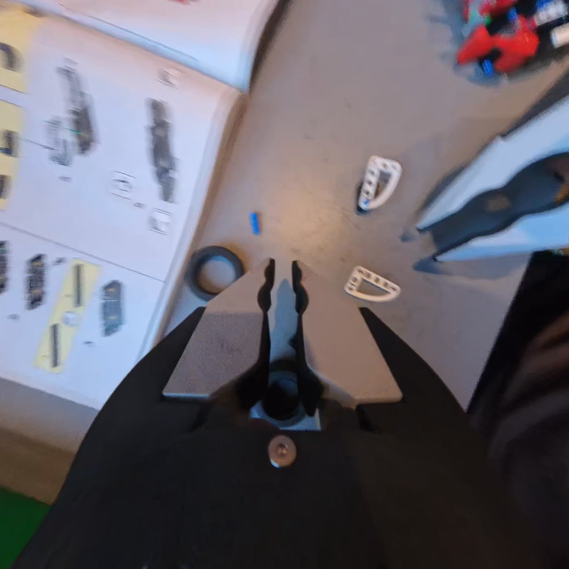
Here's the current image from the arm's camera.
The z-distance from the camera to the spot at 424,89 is 19.7 centimetres.
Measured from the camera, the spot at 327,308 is 9.5 centimetres away.
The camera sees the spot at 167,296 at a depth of 17.5 centimetres.
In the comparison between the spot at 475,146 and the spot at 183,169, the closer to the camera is the spot at 183,169.
